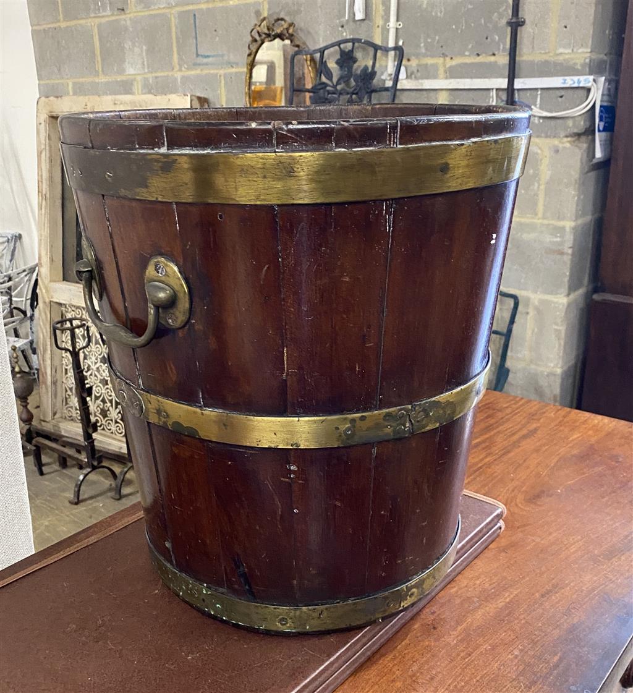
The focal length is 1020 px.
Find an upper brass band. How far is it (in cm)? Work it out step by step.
Position in the image: (297, 172)
Opposite edges: (68, 178), (523, 165)
Span in the image = √((523 - 68)² + (178 - 165)²) = 455 px
True span ≈ 36.2 cm
Depth = focal length · true span / span in the image = 1020 · 36.2 / 455 = 81.2 cm
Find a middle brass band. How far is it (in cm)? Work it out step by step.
Position in the image: (298, 424)
Opposite edges: (121, 405), (479, 399)
Span in the image = √((479 - 121)² + (405 - 399)²) = 358 px
True span ≈ 30.7 cm
Depth = focal length · true span / span in the image = 1020 · 30.7 / 358 = 87.5 cm
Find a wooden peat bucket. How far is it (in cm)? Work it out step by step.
Position in the image: (297, 341)
Opposite edges: (289, 108), (306, 628)
Span in the image = √((306 - 289)² + (628 - 108)²) = 520 px
True span ≈ 44.0 cm
Depth = focal length · true span / span in the image = 1020 · 44.0 / 520 = 86.3 cm
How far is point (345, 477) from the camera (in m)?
0.885
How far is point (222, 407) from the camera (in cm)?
87.0
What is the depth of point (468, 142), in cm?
83.0
